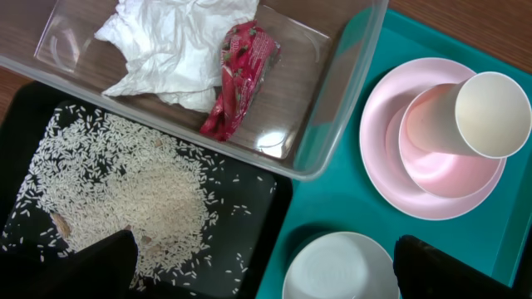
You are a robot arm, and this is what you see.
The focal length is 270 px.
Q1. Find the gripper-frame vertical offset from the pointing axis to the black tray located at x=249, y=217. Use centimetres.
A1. Down: 13 centimetres

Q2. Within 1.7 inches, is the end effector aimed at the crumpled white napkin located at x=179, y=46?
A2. No

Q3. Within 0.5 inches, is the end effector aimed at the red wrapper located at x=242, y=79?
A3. No

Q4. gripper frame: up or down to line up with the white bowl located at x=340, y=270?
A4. Down

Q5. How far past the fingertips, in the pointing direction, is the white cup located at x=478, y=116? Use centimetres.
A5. 18 centimetres

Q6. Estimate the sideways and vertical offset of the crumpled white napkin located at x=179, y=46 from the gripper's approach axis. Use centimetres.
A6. Left: 8 centimetres, then up: 5 centimetres

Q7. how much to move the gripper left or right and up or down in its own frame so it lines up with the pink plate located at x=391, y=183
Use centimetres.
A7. Right: 14 centimetres, then down: 10 centimetres

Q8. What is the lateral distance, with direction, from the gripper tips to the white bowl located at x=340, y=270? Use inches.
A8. Right: 3 inches

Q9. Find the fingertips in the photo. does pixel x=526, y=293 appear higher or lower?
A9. Lower

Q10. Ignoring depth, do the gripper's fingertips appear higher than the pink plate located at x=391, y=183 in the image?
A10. No

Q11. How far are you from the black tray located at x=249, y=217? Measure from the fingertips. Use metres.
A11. 0.21 metres

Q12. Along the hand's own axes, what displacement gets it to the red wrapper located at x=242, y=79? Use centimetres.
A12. Left: 2 centimetres, then up: 2 centimetres, then forward: 18 centimetres

